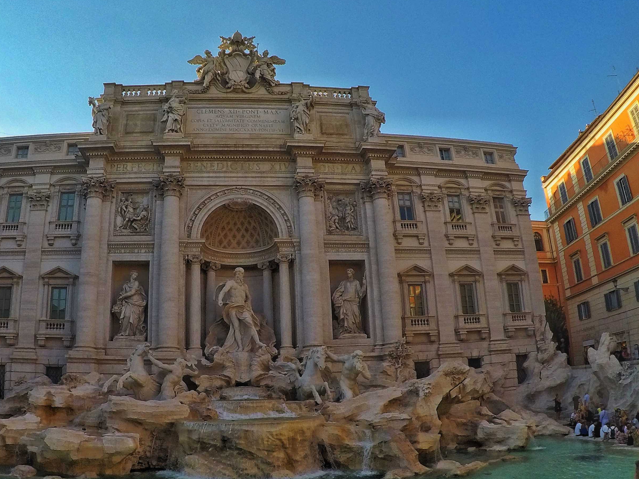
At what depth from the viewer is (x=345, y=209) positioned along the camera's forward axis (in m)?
24.3

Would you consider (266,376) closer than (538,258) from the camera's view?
Yes

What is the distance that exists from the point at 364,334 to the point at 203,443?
35.4 feet

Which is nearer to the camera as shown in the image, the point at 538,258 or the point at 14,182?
the point at 14,182

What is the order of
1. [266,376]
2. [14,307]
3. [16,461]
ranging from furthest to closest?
[14,307]
[266,376]
[16,461]

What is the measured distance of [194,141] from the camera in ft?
74.5

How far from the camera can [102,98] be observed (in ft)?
76.9

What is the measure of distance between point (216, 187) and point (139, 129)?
4.64 m

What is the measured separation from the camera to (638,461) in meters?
2.22

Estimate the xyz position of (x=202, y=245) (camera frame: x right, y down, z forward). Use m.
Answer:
(-4.96, 0.24, 21.76)

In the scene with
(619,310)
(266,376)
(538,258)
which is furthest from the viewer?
(538,258)

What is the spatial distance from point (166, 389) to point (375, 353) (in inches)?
361

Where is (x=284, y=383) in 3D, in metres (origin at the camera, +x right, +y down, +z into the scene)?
(-1.20, 4.80, 17.35)

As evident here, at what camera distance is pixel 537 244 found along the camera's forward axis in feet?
126

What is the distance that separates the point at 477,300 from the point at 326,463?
13.8 metres

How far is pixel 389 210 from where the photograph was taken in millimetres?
23985

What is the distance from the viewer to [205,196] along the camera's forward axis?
22419 mm

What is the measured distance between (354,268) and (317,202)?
3307 millimetres

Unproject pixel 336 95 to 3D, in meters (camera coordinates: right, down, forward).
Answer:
(0.66, -6.70, 25.85)

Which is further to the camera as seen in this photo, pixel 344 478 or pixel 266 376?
pixel 266 376

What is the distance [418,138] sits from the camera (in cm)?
2735

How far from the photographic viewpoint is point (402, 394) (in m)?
15.3

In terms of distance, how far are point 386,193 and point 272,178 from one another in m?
5.02
